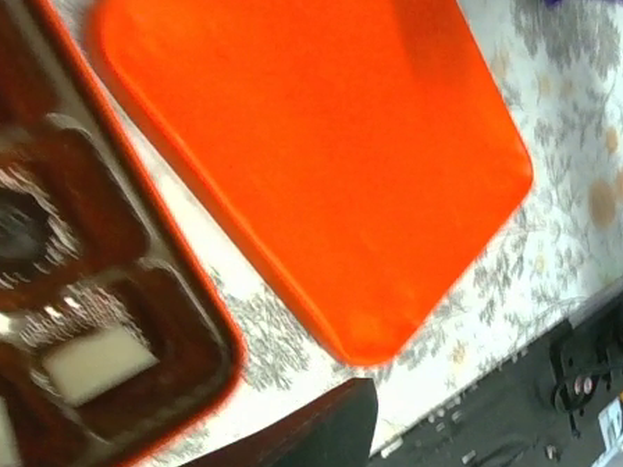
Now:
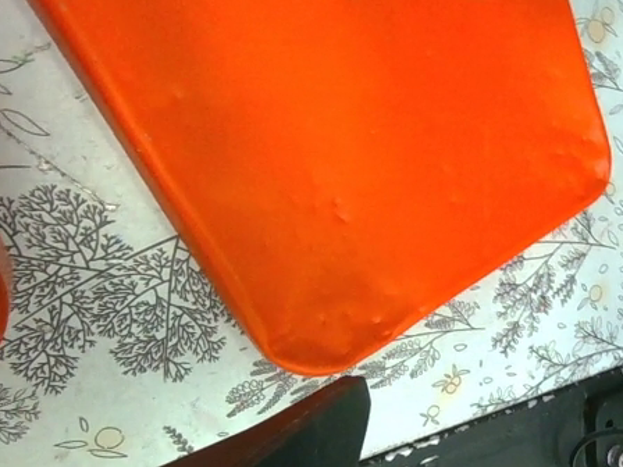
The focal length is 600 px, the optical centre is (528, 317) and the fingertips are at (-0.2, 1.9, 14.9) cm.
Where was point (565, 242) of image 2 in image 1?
[510, 232]
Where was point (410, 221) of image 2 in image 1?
[411, 241]
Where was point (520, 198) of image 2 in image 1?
[477, 207]
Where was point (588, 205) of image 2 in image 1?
[522, 199]
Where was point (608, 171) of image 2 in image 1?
[531, 170]
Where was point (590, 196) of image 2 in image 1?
[522, 193]
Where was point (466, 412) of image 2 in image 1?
[473, 374]
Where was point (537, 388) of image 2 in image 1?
[515, 346]
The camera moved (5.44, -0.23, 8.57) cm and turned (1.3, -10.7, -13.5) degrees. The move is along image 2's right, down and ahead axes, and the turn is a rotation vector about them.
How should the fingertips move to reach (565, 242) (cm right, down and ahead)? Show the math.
Same point in image 1: (510, 232)
Lens distortion: small
Without the rotation = (510, 232) rotated by (-1.3, 10.7, 13.5) degrees = (641, 256)
Parallax in x = 641 - 565 = 76 px
Pixels from centre = 641 - 528 = 113 px
Depth = (focal length · move right - pixels from centre · move ahead) / parallax = (600 · 5.44 - 113 · 8.57) / 76 = (3264 - 968.41) / 76 = 2295.59 / 76 = 30.2 cm
Right of the camera = (x - centre x) · depth / focal length = (565 - 528) · 30.2 / 600 = 1.9 cm
Down from the camera = (y - centre y) · depth / focal length = (242 - 317) · 30.2 / 600 = -3.8 cm
Offset = (right, down, depth) - fingertips = (1.9, -3.8, 30.2) - (-0.2, 1.9, 14.9) = (2.1, -5.7, 15.3) cm
If I closed now, would that point be between the fingertips? no
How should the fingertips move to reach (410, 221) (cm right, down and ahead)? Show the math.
Same point in image 1: (411, 241)
Lens distortion: small
Without the rotation = (411, 241) rotated by (-1.3, 10.7, 13.5) degrees = (543, 244)
Parallax in x = 543 - 410 = 133 px
Pixels from centre = 543 - 528 = 15 px
Depth = (focal length · move right - pixels from centre · move ahead) / parallax = (600 · 5.44 - 15 · 8.57) / 133 = (3264 - 128.55) / 133 = 3135.45 / 133 = 23.6 cm
Right of the camera = (x - centre x) · depth / focal length = (410 - 528) · 23.6 / 600 = -4.6 cm
Down from the camera = (y - centre y) · depth / focal length = (221 - 317) · 23.6 / 600 = -3.8 cm
Offset = (right, down, depth) - fingertips = (-4.6, -3.8, 23.6) - (-0.2, 1.9, 14.9) = (-4.4, -5.7, 8.7) cm
If I closed now, would that point be between the fingertips? no
